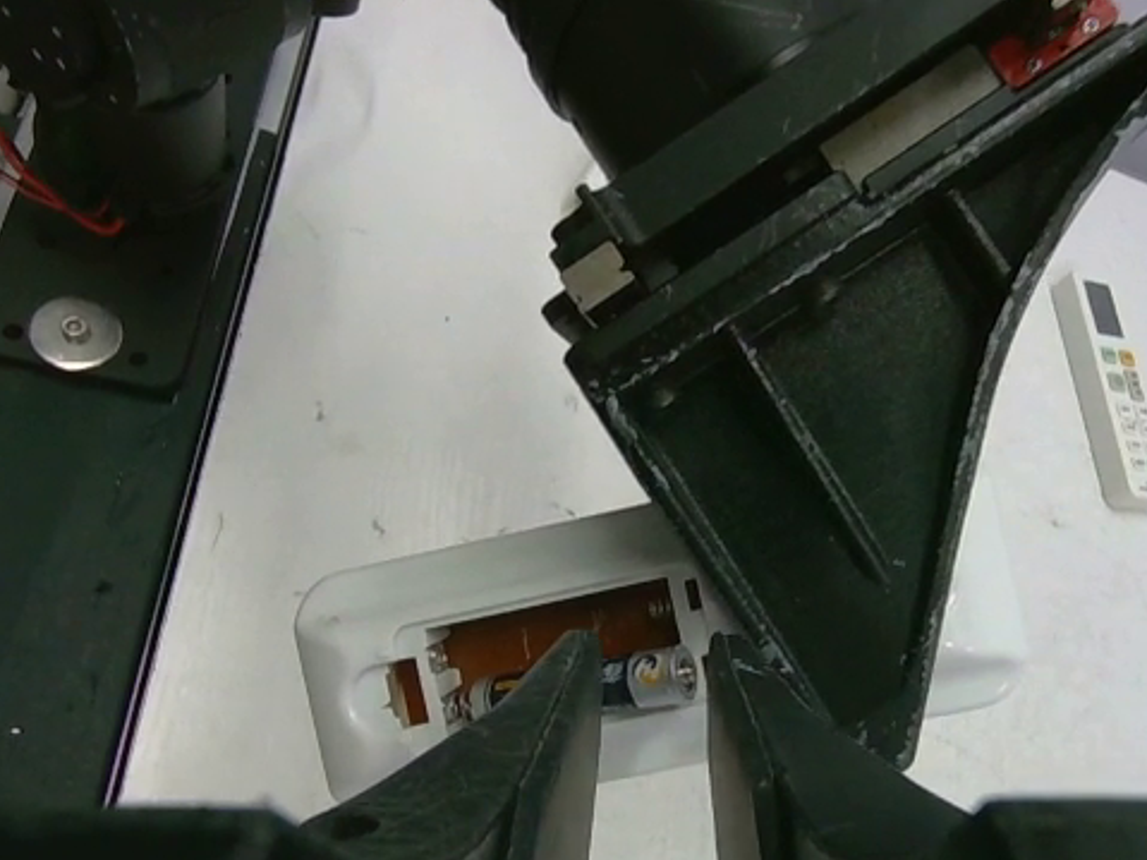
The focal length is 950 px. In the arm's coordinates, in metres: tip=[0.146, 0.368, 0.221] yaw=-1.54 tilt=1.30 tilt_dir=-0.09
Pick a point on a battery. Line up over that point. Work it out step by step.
Battery: at (640, 681)
Where the gripper would land: (619, 681)
Gap right in the picture: about 0.004 m
Gap up in the picture: about 0.001 m
Picture right, in the arm's axes = (cos(yaw), sin(yaw)) = (cos(-1.54), sin(-1.54)) = (0.031, -1.000)
Picture up, in the arm's axes = (-sin(yaw), cos(yaw)) = (1.000, 0.031)
Move = gap right * picture right + gap up * picture up = 0.004 * (0.031, -1.000) + 0.001 * (1.000, 0.031) = (0.001, -0.004) m
New position = tip + move = (0.146, 0.368) + (0.001, -0.004) = (0.147, 0.364) m
Length of the move = sqrt(0.001^2 + (-0.004)^2) = 0.004 m
Lined up already (within 0.02 m)? 0.004 < 0.02, so yes
